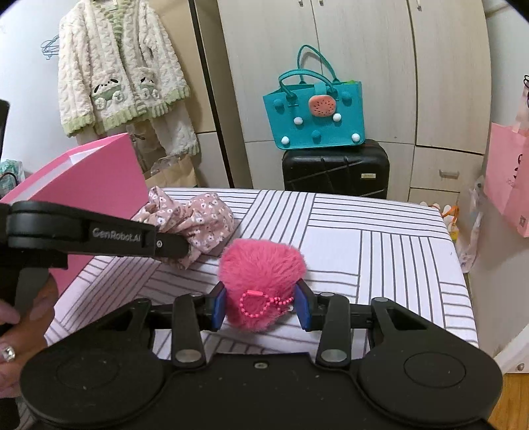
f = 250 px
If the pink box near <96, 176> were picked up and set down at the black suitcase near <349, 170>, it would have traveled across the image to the right.
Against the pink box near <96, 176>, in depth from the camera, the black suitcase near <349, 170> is farther.
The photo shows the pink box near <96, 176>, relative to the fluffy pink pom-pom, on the left.
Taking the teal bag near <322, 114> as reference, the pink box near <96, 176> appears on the left side in the photo.
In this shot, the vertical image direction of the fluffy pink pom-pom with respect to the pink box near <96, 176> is down.
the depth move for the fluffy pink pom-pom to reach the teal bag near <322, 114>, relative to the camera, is farther
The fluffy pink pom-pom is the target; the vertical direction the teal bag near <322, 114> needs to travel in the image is down.
